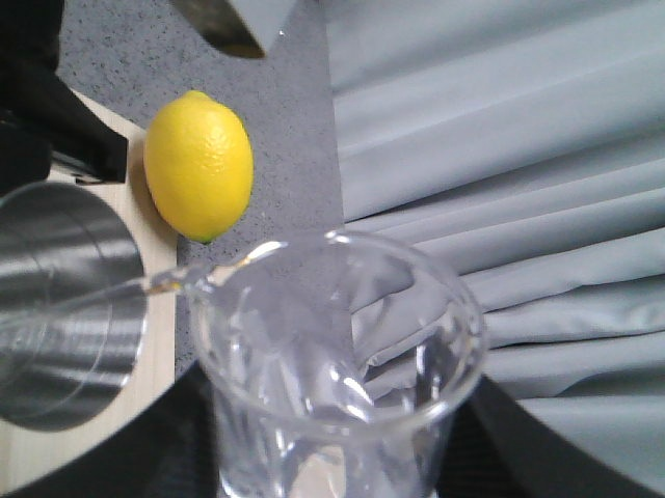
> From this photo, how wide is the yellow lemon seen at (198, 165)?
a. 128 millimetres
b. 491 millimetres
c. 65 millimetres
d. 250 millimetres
c
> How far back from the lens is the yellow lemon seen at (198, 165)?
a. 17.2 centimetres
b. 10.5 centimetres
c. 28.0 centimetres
c
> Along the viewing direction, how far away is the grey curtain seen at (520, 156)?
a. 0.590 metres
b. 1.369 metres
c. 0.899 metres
a
